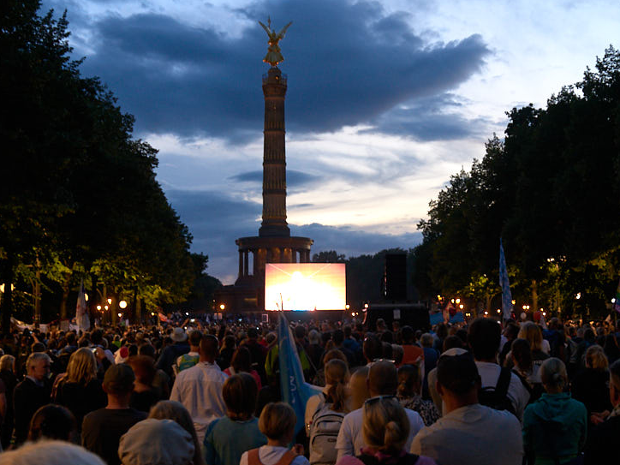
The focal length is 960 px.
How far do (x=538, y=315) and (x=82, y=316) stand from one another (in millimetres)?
14787

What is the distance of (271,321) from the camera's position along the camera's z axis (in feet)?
238

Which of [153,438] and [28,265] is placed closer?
[153,438]

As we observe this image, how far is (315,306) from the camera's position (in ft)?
149

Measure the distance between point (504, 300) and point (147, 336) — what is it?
28.5ft

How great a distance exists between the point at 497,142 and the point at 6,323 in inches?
1852

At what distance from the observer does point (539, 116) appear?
49.9 m

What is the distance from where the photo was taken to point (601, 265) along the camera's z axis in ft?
136

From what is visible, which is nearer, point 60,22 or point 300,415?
point 300,415

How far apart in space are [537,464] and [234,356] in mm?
3776

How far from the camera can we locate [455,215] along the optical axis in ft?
241

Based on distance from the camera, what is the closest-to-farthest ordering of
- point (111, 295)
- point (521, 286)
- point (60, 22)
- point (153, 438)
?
point (153, 438)
point (60, 22)
point (521, 286)
point (111, 295)

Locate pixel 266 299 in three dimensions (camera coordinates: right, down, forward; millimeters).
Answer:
(-2067, 3208, 46135)

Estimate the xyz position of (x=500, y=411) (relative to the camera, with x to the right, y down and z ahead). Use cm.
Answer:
(101, 95, 503)

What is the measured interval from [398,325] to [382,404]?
20.7 m

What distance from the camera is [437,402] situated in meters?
8.22

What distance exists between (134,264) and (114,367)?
44.9 meters

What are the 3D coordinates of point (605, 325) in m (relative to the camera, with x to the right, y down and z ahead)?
(9.32, 2.95, 29.96)

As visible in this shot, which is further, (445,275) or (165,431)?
(445,275)

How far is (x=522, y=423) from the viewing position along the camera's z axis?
264 inches

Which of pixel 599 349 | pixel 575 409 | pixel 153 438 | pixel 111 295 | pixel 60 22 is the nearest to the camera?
pixel 153 438

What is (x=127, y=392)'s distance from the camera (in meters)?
6.71

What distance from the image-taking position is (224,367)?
14.0m
